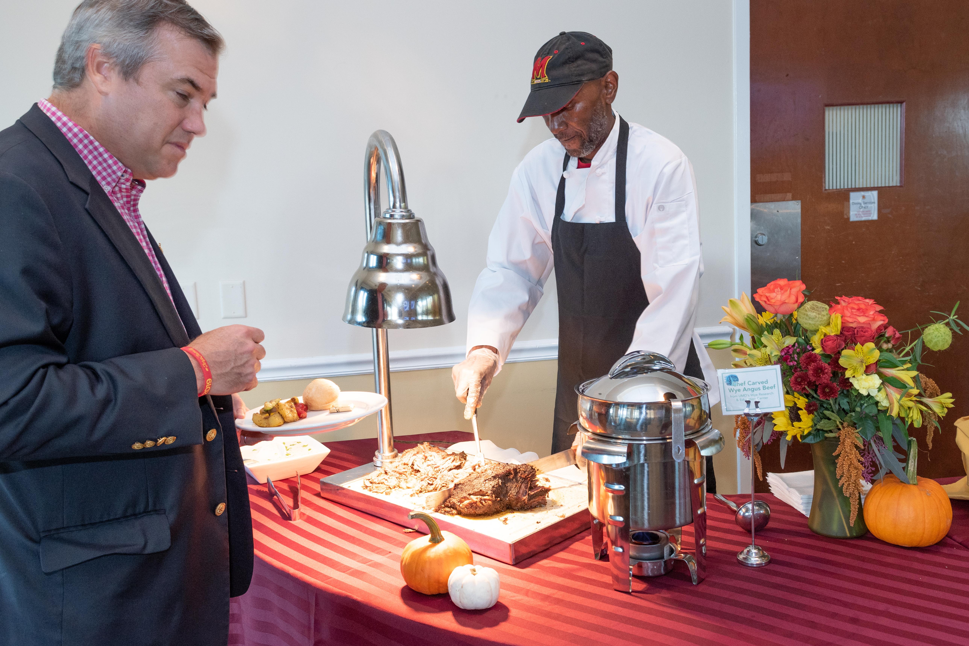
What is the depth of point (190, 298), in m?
2.762
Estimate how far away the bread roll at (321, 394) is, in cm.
183.5
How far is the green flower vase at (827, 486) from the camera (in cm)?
144.7
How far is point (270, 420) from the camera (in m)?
1.679
